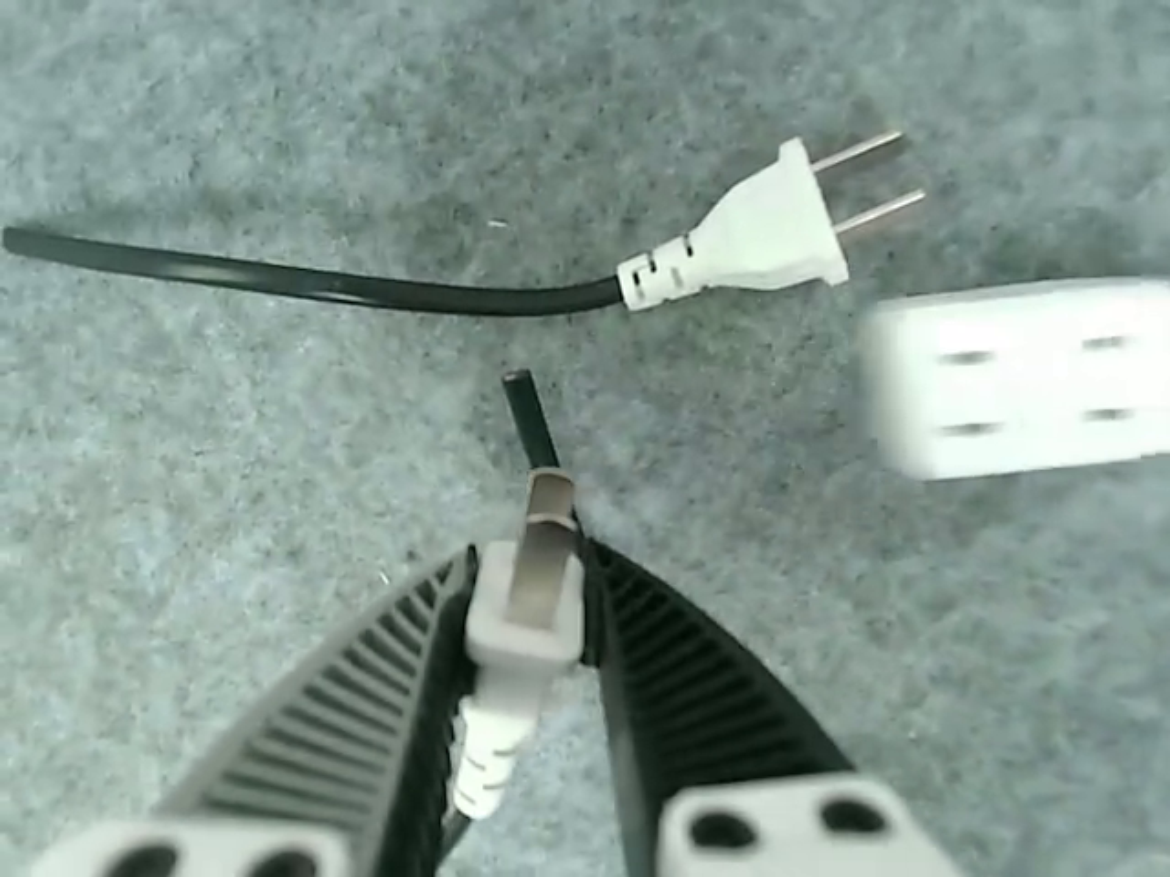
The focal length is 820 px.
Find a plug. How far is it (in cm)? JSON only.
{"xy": [770, 236], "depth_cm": 14.6}
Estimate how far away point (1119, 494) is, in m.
0.157
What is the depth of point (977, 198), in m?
0.148
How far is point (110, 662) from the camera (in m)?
0.192
